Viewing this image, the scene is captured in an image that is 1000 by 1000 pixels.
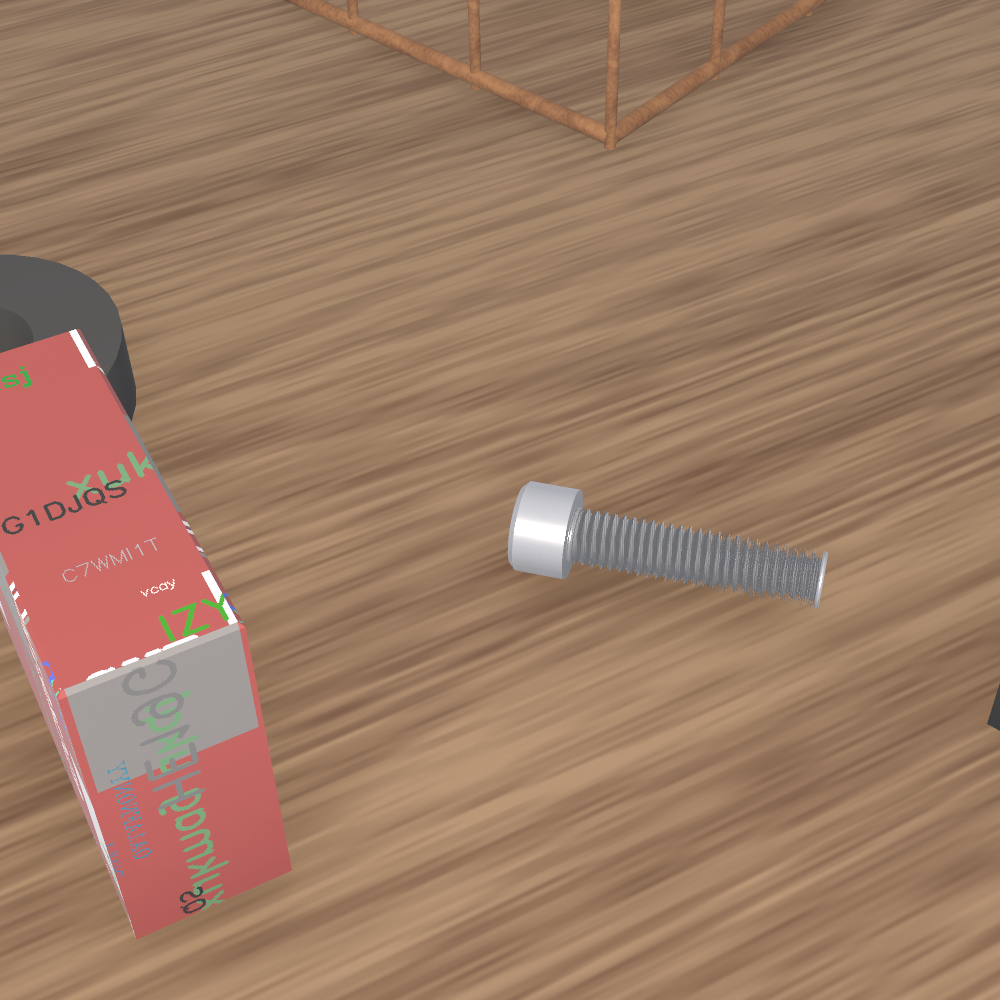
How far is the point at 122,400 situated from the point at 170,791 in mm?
133

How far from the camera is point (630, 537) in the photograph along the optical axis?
32.8 centimetres

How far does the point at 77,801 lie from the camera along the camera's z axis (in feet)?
0.986

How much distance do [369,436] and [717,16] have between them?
7.05 inches

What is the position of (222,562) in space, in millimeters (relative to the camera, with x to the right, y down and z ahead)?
(-58, 13, 343)

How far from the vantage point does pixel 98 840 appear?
280mm

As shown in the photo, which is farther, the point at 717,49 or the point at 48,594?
the point at 717,49

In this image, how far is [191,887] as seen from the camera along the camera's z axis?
0.910ft

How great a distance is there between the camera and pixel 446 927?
0.281 meters

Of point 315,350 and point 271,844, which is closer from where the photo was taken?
point 271,844

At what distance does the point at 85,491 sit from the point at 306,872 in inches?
3.11

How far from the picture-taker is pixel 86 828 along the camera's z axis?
0.296m

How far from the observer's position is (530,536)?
0.327m

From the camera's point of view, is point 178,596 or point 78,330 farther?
point 78,330

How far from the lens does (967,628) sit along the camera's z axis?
0.327 metres

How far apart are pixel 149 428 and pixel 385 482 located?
5.8cm

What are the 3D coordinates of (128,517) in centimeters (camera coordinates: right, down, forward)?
(-5.9, 0.3, 25.8)
